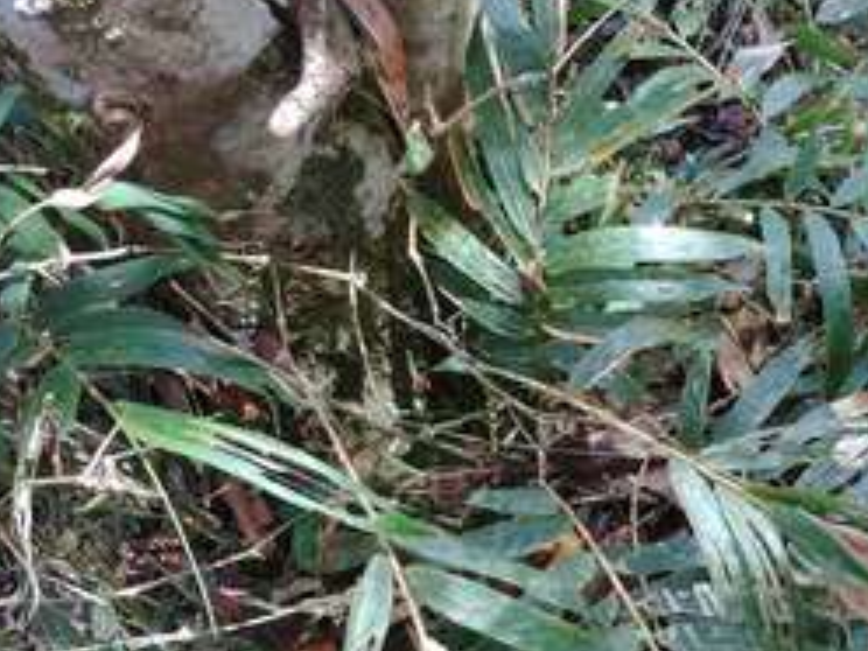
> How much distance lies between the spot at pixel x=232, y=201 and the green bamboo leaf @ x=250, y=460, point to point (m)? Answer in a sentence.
The straight-line distance between the spot at pixel x=232, y=201 and the green bamboo leaf @ x=250, y=460 is 0.19 metres.
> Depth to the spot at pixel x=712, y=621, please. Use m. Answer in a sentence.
The spot at pixel x=712, y=621 sits 1.91 metres from the camera.
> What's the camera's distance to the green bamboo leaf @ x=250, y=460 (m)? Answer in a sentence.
The distance from the camera to the green bamboo leaf @ x=250, y=460 is 1.77 metres.
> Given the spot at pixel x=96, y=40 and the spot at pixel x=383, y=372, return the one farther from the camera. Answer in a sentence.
Of the two, the spot at pixel x=96, y=40 and the spot at pixel x=383, y=372, the farther is the spot at pixel x=383, y=372.
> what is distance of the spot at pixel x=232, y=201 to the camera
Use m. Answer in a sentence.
The depth of the spot at pixel x=232, y=201 is 1.79 metres.
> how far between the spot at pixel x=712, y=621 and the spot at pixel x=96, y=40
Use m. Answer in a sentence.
The distance separating the spot at pixel x=712, y=621 and the spot at pixel x=96, y=40 is roughly 0.65 metres.
